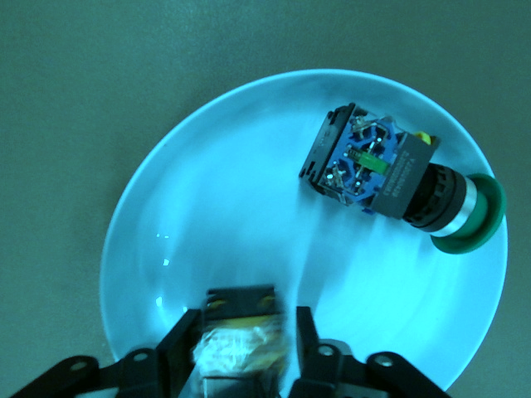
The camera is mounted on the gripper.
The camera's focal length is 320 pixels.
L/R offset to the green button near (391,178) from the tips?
5.7 centimetres to the right.
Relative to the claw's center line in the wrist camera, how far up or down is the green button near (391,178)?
7.5 centimetres up.
